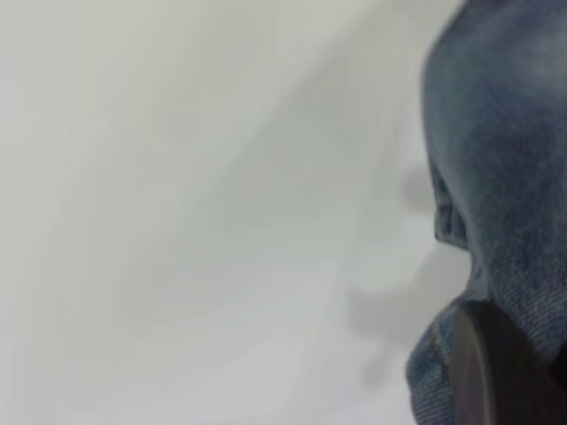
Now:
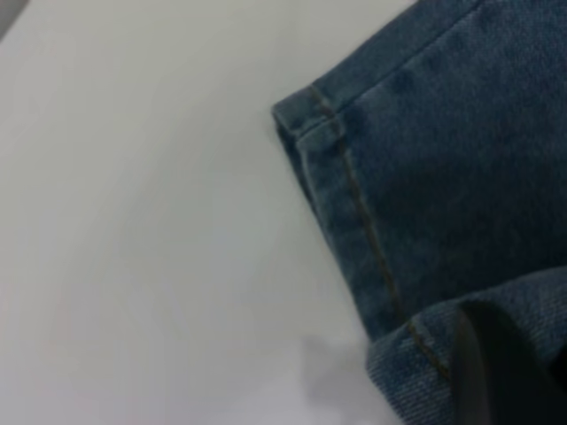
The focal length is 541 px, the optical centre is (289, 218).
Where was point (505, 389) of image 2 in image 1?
on the gripper
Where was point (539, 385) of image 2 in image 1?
on the gripper
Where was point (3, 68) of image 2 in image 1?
out of view
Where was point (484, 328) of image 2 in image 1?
on the gripper
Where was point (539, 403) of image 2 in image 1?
on the gripper
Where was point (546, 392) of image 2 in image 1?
on the gripper
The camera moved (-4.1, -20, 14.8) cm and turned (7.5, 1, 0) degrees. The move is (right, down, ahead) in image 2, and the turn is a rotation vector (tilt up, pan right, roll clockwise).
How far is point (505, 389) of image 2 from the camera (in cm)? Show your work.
Same point in image 1: it moves with the camera, so can't triangulate
Depth by eye ≈ 9.0 cm
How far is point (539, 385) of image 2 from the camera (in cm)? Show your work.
Same point in image 1: it moves with the camera, so can't triangulate
Depth by eye ≈ 9.0 cm
